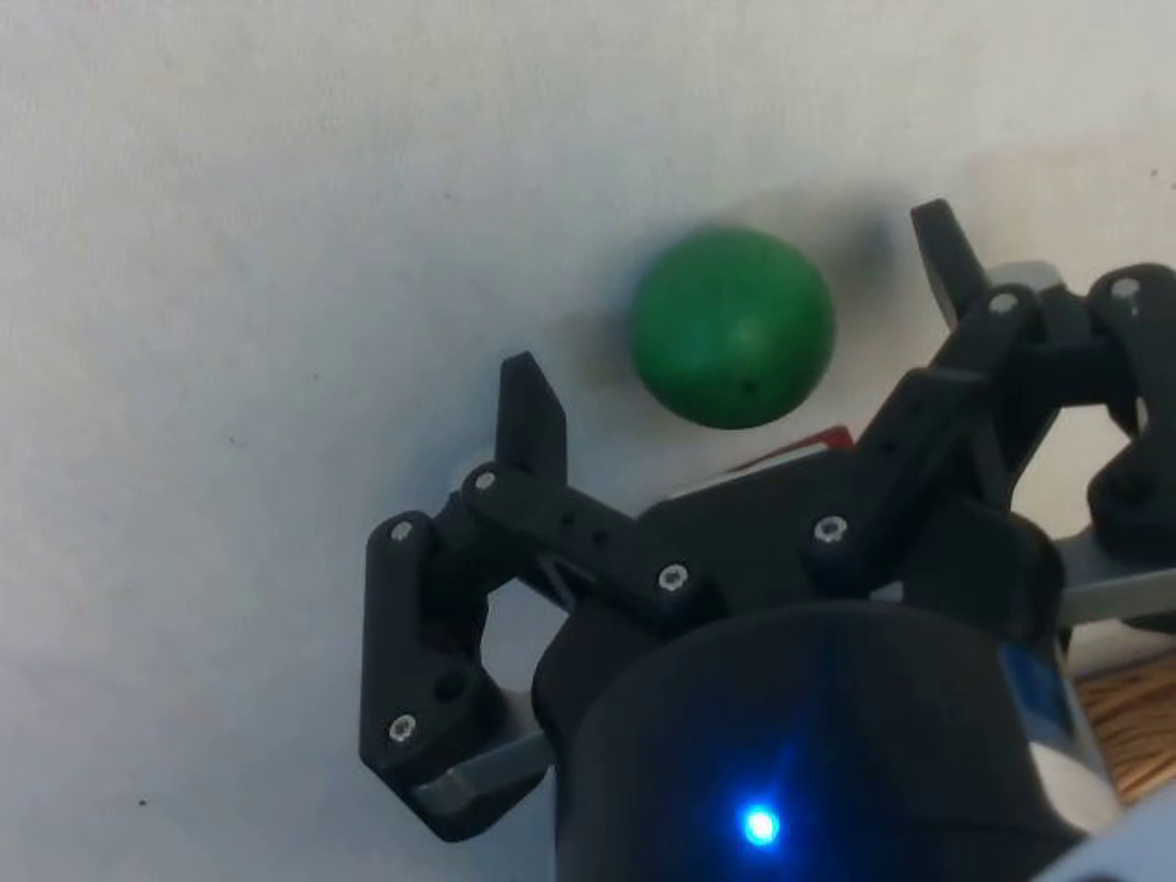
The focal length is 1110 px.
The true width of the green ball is 4.2cm.
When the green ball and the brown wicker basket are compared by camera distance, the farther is the brown wicker basket.
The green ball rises 4.4cm from the table.
